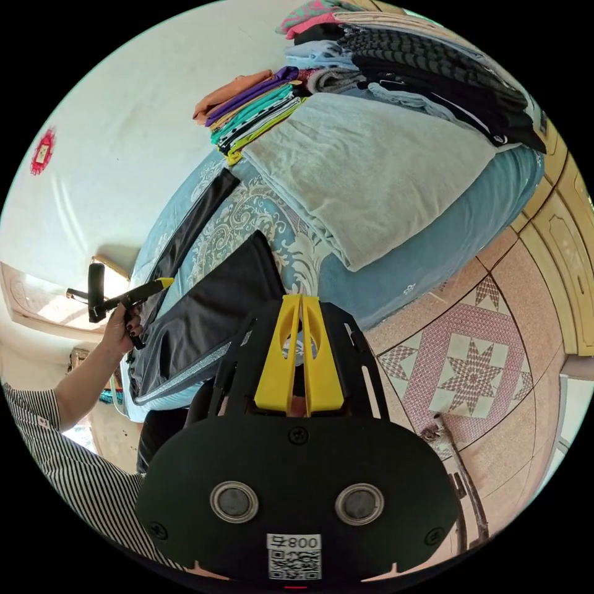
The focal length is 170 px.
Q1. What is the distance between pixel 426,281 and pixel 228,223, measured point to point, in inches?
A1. 17.4 in

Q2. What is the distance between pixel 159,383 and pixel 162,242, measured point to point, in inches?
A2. 24.9 in

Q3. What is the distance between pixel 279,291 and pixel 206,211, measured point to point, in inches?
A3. 16.0 in

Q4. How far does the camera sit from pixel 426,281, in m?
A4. 0.240 m

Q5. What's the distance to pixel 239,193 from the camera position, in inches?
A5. 15.5 in

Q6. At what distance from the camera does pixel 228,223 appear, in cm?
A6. 38.2 cm

